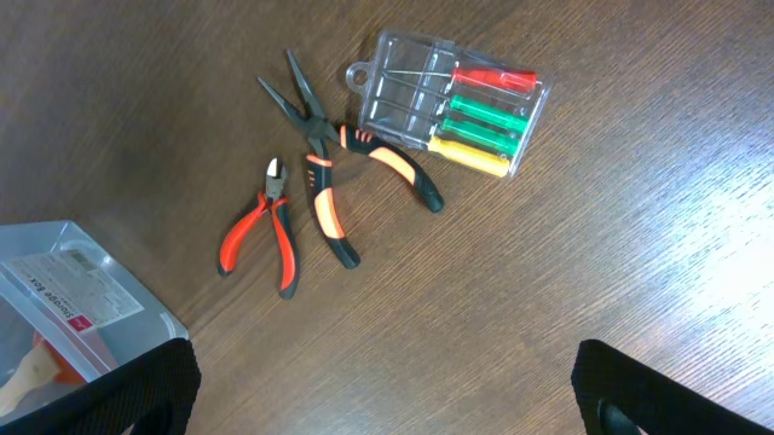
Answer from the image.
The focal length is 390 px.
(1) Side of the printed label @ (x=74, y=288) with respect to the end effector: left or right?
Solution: Left, no doubt.
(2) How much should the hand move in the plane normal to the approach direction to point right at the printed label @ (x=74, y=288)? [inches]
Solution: It's 9.7 inches left and 4.2 inches down.
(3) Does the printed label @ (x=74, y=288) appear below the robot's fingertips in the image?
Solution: No.
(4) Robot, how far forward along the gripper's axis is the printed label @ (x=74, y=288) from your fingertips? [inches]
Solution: Still 7.2 inches.
